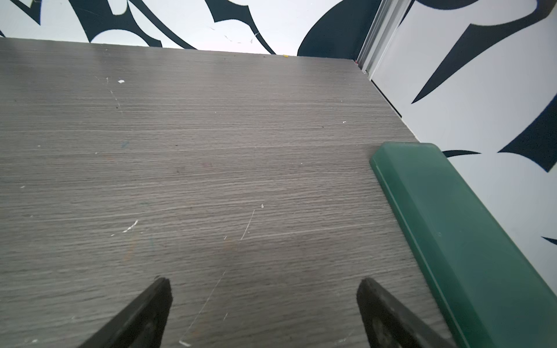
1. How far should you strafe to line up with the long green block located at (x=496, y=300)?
From here, 15.4cm to the right.
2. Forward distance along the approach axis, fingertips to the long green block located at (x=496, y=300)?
1.8cm forward.
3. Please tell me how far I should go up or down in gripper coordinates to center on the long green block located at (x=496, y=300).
The gripper should go 3.9cm down.
